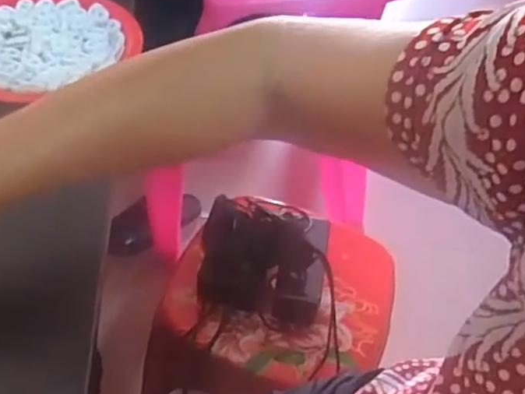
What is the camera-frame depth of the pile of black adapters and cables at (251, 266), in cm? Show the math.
Opposite edges: (201, 245), (324, 274)
Physical size across the line of sight ≈ 15.0 cm
Apparent size = sqrt((324 - 201)^2 + (274 - 245)^2) = 126 px
Focal length ≈ 630 px
Depth = focal length * physical size / apparent size = 630 * 15.0 / 126 = 75.0 cm
